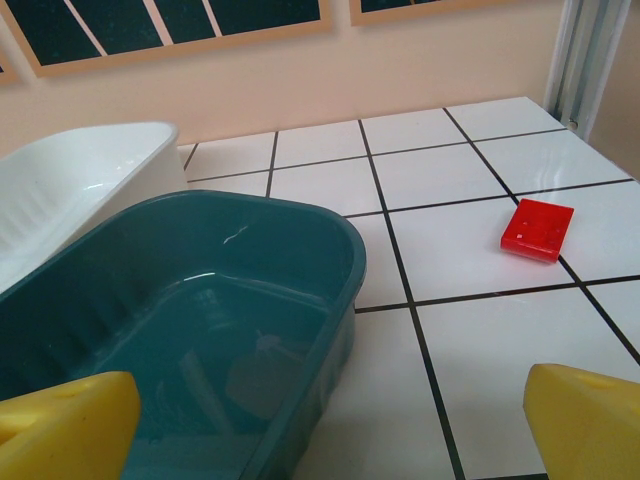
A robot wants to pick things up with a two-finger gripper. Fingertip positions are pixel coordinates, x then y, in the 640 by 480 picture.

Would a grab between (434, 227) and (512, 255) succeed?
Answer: No

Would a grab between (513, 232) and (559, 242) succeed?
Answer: No

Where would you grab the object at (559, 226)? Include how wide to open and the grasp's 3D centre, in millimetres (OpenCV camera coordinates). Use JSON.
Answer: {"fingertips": [[491, 228], [582, 251]], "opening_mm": 56, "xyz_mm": [142, -3, 260]}

